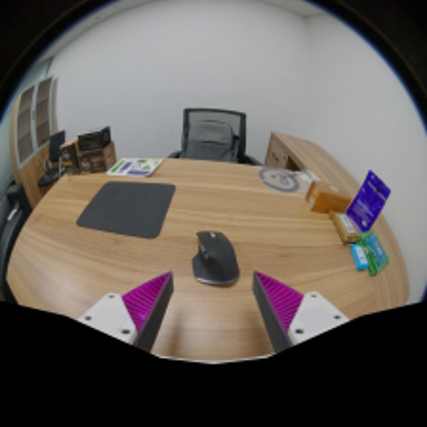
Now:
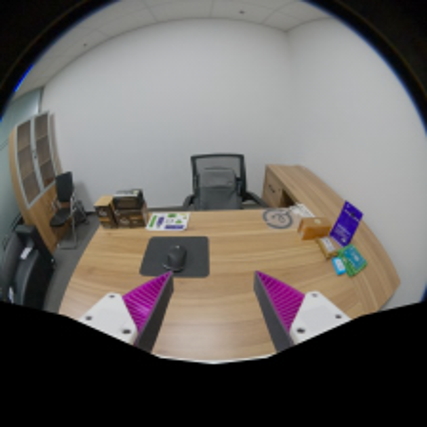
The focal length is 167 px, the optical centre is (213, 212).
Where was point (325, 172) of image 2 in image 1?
[337, 150]
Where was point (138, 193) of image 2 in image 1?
[103, 129]
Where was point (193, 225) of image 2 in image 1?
[162, 172]
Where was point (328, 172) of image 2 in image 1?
[342, 151]
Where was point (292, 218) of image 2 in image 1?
[298, 183]
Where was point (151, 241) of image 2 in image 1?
[105, 186]
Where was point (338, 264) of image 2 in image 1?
[359, 253]
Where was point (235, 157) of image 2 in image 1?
[235, 114]
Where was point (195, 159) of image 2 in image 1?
[188, 111]
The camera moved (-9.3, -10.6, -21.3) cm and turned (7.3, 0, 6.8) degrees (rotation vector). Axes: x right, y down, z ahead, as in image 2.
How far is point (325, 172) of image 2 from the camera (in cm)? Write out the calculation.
Same point in image 1: (337, 150)
Lens distortion: too large to triangulate
Depth ≈ 123.2 cm
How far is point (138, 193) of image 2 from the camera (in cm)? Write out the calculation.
Same point in image 1: (103, 129)
Lens distortion: too large to triangulate
Depth ≈ 68.2 cm
